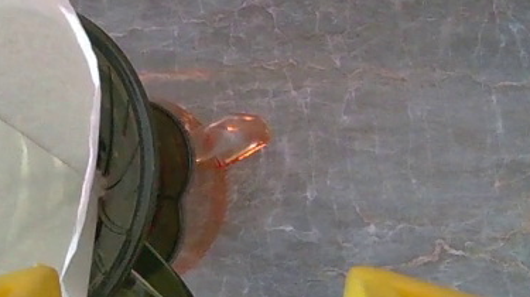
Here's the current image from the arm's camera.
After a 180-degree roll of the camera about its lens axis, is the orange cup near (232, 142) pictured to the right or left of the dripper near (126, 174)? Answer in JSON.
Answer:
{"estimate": "left"}
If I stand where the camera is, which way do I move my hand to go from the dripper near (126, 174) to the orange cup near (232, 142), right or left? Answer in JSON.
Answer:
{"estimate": "right"}
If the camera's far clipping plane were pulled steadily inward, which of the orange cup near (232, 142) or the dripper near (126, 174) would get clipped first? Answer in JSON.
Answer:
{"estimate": "the orange cup"}
